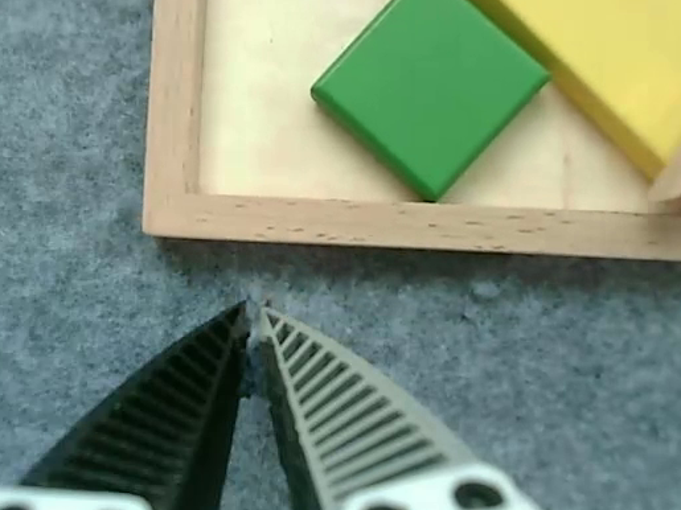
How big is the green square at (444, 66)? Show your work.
Physical size ~ 3.5 cm
Edge pixels: (370, 148), (487, 20)
Size in the image = sqrt((487 - 370)**2 + (148 - 20)**2) = 173 px
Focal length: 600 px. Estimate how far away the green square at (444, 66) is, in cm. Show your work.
Distance from the camera = focal length * physical size / size in the image = 600 * 3.5 / 173 = 12.1 cm
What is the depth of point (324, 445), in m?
0.087
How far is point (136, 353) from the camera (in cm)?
13.3
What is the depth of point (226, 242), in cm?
13.3
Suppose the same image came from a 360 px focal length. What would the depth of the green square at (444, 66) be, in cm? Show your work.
Distance from the camera = focal length * physical size / size in the image = 360 * 3.5 / 173 = 7.3 cm
